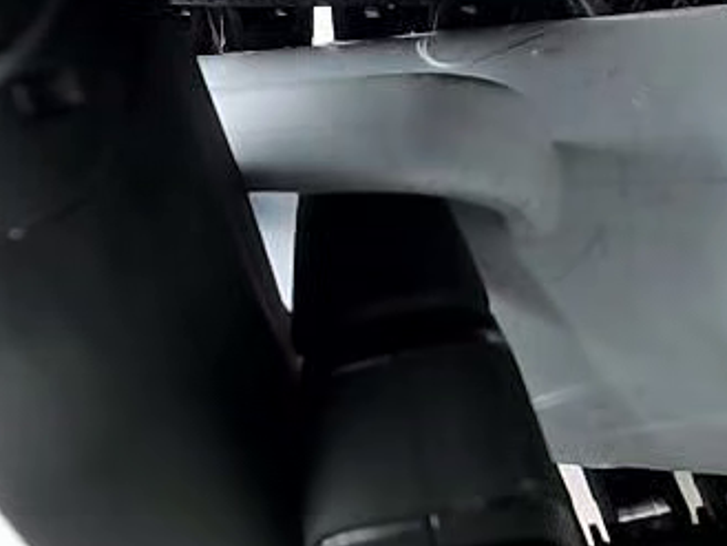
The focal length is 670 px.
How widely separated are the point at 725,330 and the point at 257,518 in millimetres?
68

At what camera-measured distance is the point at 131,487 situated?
0.203 ft

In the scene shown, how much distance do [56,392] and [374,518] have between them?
2.9 centimetres

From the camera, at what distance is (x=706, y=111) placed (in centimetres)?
8.3

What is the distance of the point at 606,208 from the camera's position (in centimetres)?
8.5

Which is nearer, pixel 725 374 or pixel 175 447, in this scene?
pixel 175 447

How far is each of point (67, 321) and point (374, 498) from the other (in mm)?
30

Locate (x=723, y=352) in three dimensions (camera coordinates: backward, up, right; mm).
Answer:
(-98, -11, 51)

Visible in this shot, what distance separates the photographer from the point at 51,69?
0.044 meters

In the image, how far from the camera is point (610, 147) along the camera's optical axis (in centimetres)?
8.3

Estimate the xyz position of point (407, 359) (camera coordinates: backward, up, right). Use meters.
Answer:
(-0.067, -0.008, 0.004)

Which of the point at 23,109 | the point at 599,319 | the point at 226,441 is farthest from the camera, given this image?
the point at 599,319

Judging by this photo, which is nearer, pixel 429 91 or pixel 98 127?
pixel 98 127

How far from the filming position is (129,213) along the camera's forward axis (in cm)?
5.1

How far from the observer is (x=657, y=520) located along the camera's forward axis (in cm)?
13.7

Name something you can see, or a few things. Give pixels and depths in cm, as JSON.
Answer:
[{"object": "cup", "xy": [666, 242], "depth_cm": 8.8}]

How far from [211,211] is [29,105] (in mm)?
18

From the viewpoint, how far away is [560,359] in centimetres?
10.0
